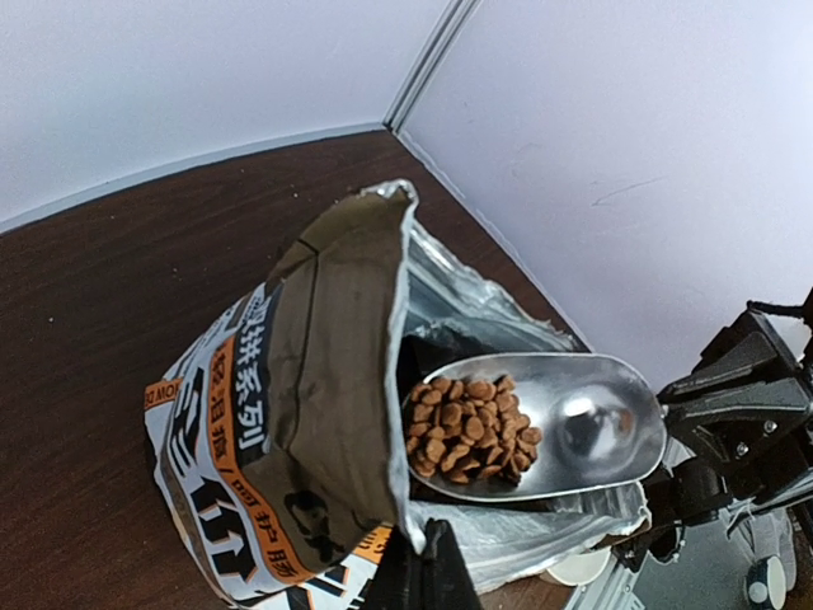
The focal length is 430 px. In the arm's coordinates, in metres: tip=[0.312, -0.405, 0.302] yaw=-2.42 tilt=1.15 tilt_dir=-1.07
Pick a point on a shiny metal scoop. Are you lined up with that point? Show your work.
Shiny metal scoop: at (597, 412)
Going straight down, the gripper lands at: (342, 560)
Offset right in the picture ~ 0.099 m
Offset up in the picture ~ 0.063 m
Picture right, in the arm's axes = (cos(yaw), sin(yaw)) = (cos(-2.42), sin(-2.42)) = (-0.751, -0.661)
Picture up, in the arm's axes = (-sin(yaw), cos(yaw)) = (0.661, -0.751)
Move = offset right * picture right + offset up * picture up = 0.099 * (-0.751, -0.661) + 0.063 * (0.661, -0.751) = (-0.033, -0.113) m
New position = tip + move = (0.312, -0.405) + (-0.033, -0.113) = (0.279, -0.518) m
Length of the move = sqrt((-0.033)**2 + (-0.113)**2) = 0.118 m
Lined up (within 0.02 m)? 0.118 >= 0.02, so no
